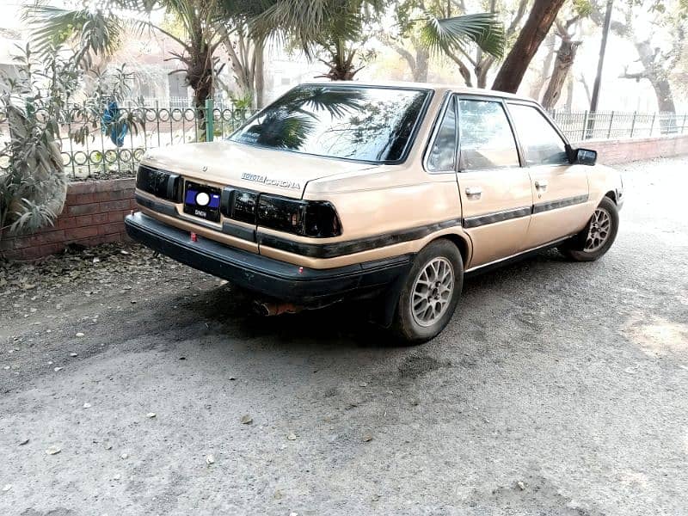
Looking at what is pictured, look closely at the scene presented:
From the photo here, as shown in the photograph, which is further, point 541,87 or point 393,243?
point 541,87

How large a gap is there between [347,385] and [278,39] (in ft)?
18.4

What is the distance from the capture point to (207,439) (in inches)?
111

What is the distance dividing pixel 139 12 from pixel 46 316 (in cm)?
441

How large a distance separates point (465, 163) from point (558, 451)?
202cm

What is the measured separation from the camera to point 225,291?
477 cm

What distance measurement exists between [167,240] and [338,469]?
6.28 ft

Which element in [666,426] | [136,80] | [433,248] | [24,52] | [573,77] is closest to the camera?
[666,426]

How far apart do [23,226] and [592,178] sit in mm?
5205

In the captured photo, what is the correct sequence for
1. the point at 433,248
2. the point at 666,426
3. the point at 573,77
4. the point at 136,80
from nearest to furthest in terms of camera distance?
the point at 666,426, the point at 433,248, the point at 136,80, the point at 573,77

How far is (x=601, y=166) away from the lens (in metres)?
5.82

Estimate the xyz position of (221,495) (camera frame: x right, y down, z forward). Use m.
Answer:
(-0.54, 1.04, 2.44)

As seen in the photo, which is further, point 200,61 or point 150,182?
point 200,61

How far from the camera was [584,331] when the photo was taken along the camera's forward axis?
436 centimetres

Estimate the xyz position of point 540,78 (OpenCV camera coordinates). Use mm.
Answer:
(15878, -14488, 45156)

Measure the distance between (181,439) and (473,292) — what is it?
3.09m

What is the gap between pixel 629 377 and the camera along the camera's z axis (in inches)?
144

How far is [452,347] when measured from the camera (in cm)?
400

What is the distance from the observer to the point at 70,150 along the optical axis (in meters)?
5.32

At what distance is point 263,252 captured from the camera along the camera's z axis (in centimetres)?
326

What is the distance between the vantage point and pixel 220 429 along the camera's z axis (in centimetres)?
291

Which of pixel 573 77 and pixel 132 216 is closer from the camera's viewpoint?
pixel 132 216

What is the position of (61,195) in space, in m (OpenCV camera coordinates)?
(-2.43, -0.54, 4.81)
